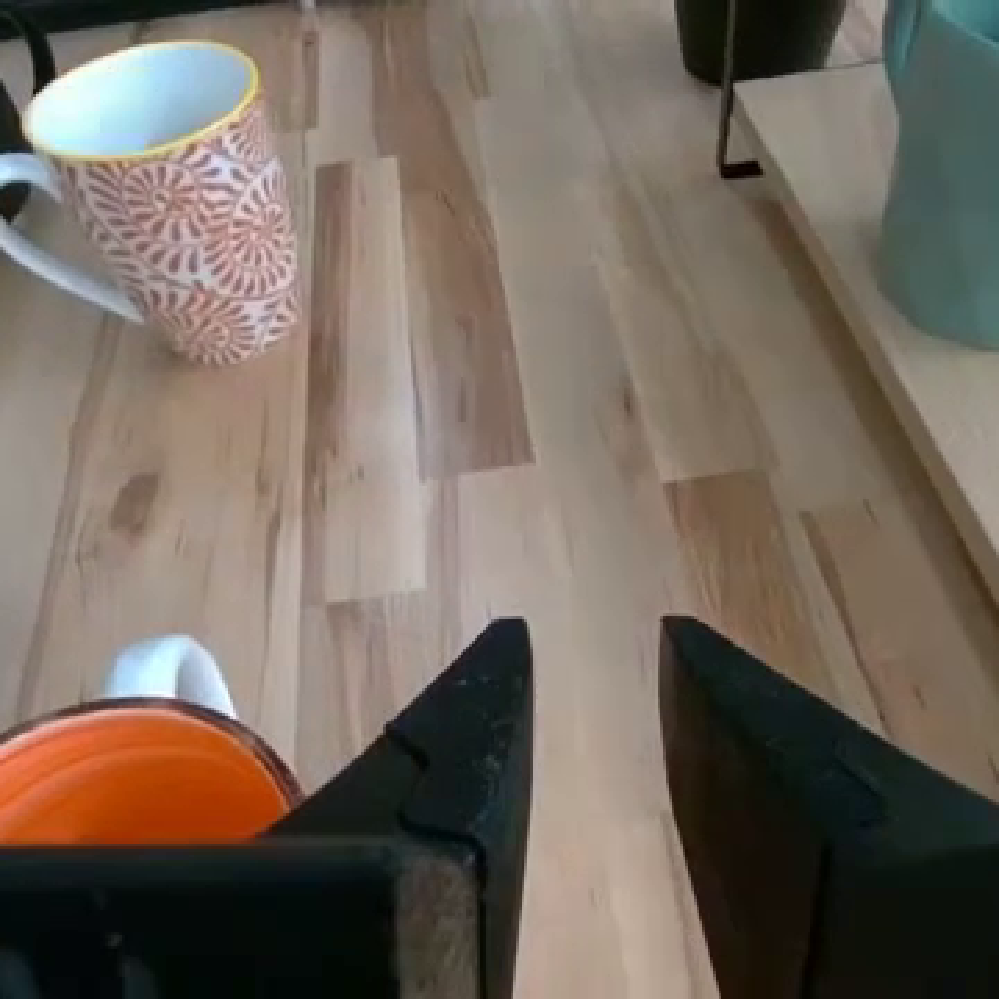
Q1. Measured from the camera, what are the coordinates of the handle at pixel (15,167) along x right, y down, z forward? Please use centimeters.
A1. (-17.9, -12.1, 32.1)

